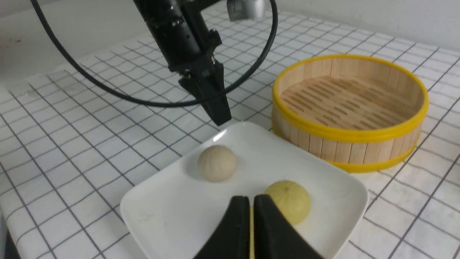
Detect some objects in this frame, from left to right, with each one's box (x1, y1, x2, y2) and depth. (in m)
white tray: [120, 122, 368, 259], 0.413 m
beige round object: [198, 145, 236, 182], 0.428 m
beige round object: [265, 180, 311, 225], 0.362 m
bamboo steamer basket: [272, 55, 429, 172], 0.498 m

